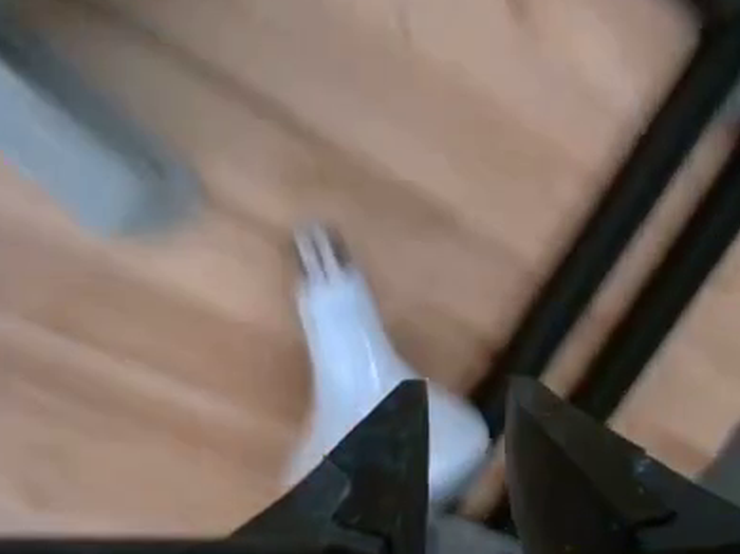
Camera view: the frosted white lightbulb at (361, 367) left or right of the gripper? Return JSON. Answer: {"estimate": "left"}
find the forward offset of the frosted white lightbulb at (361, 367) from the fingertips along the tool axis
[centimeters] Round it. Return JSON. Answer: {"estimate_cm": 15}
